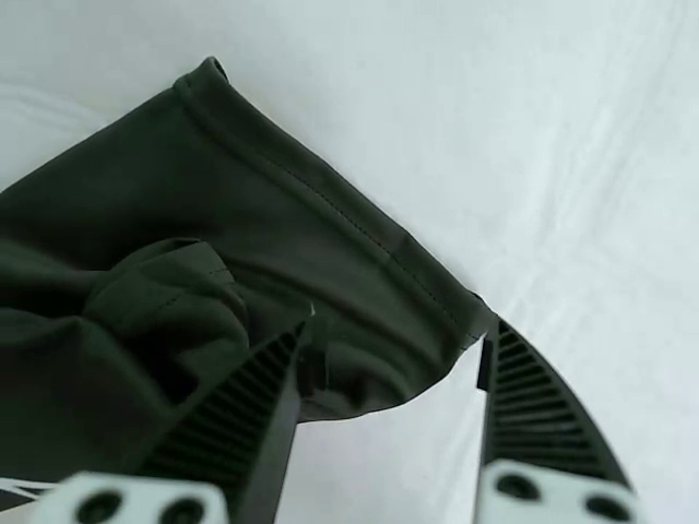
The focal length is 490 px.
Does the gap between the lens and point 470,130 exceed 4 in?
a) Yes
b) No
a
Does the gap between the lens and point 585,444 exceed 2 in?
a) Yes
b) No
a
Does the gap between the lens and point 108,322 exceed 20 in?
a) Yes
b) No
b
